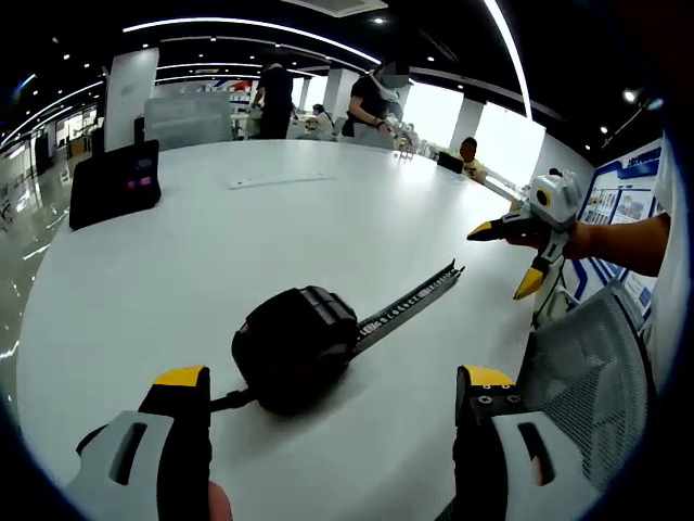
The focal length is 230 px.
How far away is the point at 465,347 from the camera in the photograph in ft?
0.765

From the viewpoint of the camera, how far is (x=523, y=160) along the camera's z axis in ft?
11.790

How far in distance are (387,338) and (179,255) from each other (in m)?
0.279

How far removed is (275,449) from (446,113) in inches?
253.73

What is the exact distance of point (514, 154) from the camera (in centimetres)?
370.4

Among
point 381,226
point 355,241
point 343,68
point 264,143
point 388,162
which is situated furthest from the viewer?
point 343,68

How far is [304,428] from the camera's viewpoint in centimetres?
13.9

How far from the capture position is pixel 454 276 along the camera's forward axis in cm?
32.8

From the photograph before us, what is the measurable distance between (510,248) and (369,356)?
1.965 ft

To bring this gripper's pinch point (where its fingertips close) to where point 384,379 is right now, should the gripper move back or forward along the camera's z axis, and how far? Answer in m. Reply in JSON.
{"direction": "forward", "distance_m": 0.073}

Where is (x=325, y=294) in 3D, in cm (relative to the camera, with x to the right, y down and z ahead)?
(-1.0, 2.0, 14.3)

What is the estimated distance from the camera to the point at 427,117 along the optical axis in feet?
15.864

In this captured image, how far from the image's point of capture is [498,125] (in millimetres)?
3696

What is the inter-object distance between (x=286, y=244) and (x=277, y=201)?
0.150m

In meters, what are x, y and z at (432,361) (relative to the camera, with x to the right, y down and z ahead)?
(0.096, 0.104, 0.212)

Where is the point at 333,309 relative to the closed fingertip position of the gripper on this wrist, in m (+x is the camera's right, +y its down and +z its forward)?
(-0.008, -0.031, 0.016)

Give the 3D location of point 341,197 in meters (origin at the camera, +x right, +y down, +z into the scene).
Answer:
(0.000, -0.151, 0.512)

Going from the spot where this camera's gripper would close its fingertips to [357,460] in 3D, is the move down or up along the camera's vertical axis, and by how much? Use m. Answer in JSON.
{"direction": "down", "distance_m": 0.090}

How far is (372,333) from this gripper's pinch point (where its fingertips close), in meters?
0.102

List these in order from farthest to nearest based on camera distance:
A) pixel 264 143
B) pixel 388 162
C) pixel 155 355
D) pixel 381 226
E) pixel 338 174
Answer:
pixel 388 162 > pixel 264 143 > pixel 338 174 > pixel 381 226 > pixel 155 355

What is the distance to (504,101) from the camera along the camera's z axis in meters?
3.298

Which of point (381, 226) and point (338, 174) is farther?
point (338, 174)

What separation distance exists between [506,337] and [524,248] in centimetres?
53.2

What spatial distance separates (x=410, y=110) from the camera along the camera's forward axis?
5058mm

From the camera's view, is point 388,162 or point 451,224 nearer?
point 451,224

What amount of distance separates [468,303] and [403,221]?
23.7 centimetres

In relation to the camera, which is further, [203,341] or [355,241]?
[355,241]
